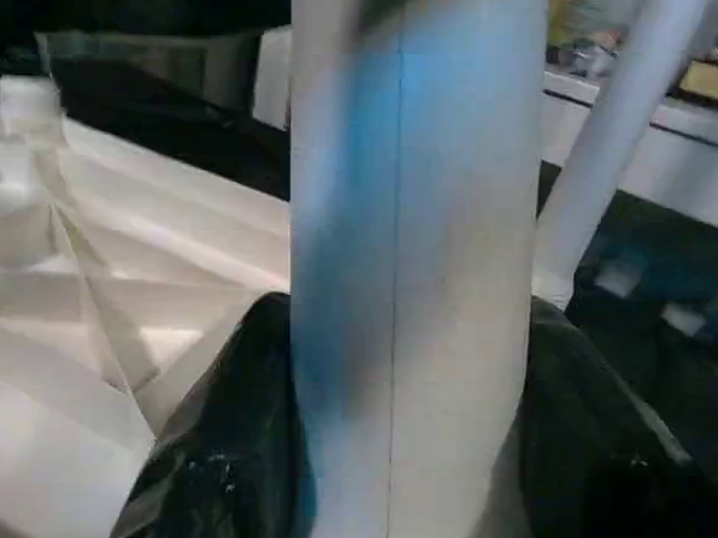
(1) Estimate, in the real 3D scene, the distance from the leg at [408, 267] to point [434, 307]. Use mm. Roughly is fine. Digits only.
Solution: 7
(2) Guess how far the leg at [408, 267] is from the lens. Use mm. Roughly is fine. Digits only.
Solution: 68
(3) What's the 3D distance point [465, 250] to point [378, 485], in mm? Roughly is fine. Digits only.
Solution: 39
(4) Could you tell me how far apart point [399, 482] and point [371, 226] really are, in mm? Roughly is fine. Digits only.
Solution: 40
